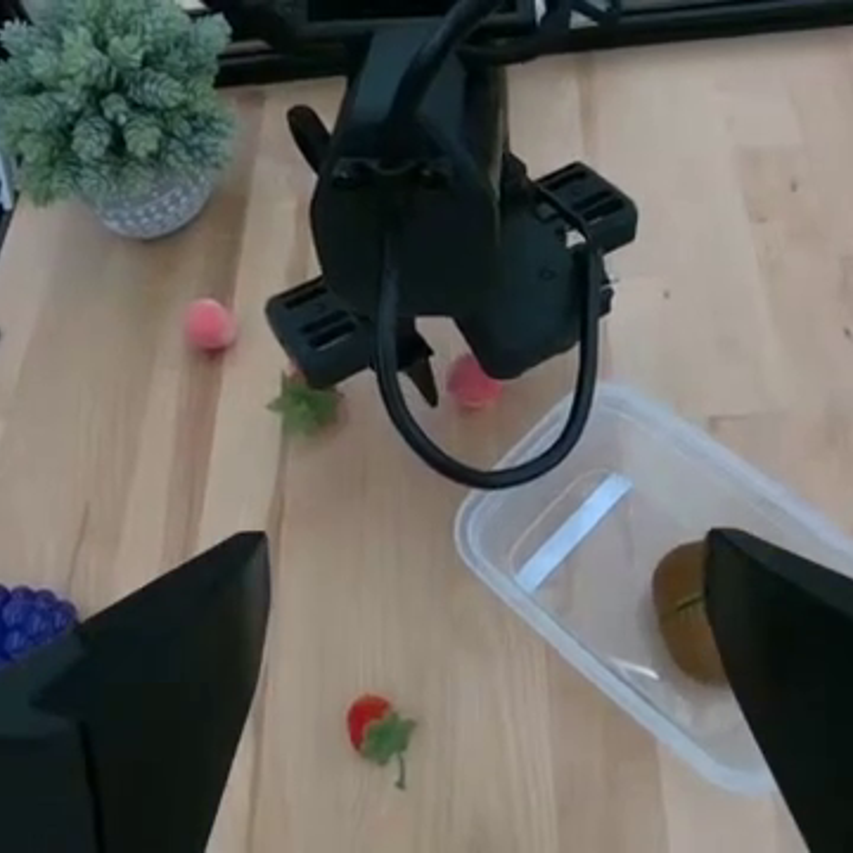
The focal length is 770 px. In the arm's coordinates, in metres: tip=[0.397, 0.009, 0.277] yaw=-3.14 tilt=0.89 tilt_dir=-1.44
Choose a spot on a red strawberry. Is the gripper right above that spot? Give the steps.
Red strawberry: pixel (377, 726)
Spot straight below the gripper: (526, 772)
Gap right in the image: about -0.067 m
Gap up in the image: about 0.019 m
Image right, in the arm's axes = (cos(yaw), sin(yaw)) = (cos(-3.14), sin(-3.14)) = (-1.000, -0.002)
Image up, in the arm's axes = (-sin(yaw), cos(yaw)) = (0.002, -1.000)
Move = gap right * image right + gap up * image up = -0.067 * (-1.000, -0.002) + 0.019 * (0.002, -1.000) = (0.067, -0.019) m
New position = tip + move = (0.397, 0.009) + (0.067, -0.019) = (0.464, -0.010) m
Length of the move = sqrt(0.067^2 + (-0.019)^2) = 0.070 m
Lined up (within 0.02 m)? 0.070 >= 0.02, so no
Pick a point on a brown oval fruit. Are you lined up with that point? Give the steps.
Brown oval fruit: pixel (678, 591)
Spot straight below the gripper: (526, 772)
Gap right in the image: about 0.073 m
Gap up in the image: about 0.070 m
Image right, in the arm's axes = (cos(yaw), sin(yaw)) = (cos(-3.14), sin(-3.14)) = (-1.000, -0.002)
Image up, in the arm's axes = (-sin(yaw), cos(yaw)) = (0.002, -1.000)
Move = gap right * image right + gap up * image up = 0.073 * (-1.000, -0.002) + 0.070 * (0.002, -1.000) = (-0.073, -0.070) m
New position = tip + move = (0.397, 0.009) + (-0.073, -0.070) = (0.324, -0.061) m
Length of the move = sqrt((-0.073)^2 + (-0.070)^2) = 0.101 m
Lined up (within 0.02 m)? 0.101 >= 0.02, so no
